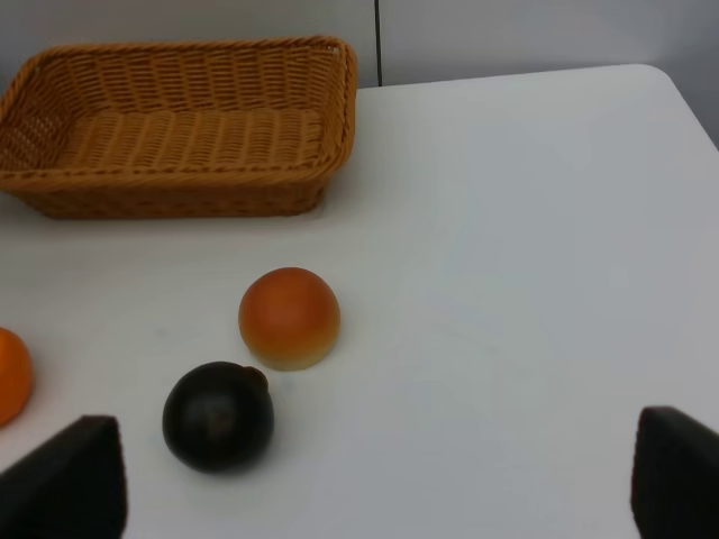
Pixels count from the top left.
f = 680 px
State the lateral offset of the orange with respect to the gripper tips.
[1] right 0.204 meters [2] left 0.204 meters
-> [2] left 0.204 meters
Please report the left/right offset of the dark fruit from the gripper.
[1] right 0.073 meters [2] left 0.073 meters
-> [2] left 0.073 meters
